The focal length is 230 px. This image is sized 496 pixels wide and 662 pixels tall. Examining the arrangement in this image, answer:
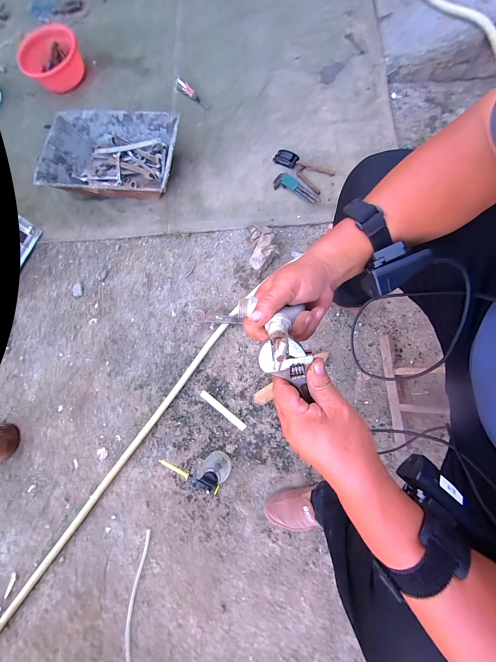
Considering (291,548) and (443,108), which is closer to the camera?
(291,548)

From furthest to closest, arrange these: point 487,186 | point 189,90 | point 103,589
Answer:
point 189,90 → point 103,589 → point 487,186

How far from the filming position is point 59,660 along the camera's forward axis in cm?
59.7

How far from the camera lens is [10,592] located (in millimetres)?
631

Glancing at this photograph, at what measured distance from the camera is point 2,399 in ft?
2.464

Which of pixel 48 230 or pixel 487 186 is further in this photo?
pixel 48 230

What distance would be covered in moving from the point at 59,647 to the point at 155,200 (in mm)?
1309

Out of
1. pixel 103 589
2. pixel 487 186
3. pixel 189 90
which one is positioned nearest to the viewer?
pixel 487 186

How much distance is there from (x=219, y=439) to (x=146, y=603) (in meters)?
0.452

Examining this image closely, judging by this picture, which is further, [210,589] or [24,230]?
[24,230]

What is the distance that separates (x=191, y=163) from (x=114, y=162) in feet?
0.888

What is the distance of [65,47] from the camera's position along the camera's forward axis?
2.941 feet

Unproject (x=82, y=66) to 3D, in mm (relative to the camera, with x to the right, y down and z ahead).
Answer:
(-646, -1032, 922)

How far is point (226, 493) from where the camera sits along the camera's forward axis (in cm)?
68.3

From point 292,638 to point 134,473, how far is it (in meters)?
0.610

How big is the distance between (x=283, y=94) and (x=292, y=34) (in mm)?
298

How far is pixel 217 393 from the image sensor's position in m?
0.740

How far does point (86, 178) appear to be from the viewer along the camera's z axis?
84.6 cm

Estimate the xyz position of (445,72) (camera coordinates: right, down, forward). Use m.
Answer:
(0.705, -0.922, 0.828)

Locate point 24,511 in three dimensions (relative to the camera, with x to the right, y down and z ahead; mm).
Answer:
(-643, 520, 681)

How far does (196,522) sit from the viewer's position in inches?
26.36

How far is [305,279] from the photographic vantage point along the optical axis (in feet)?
0.800

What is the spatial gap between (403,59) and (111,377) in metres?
1.520
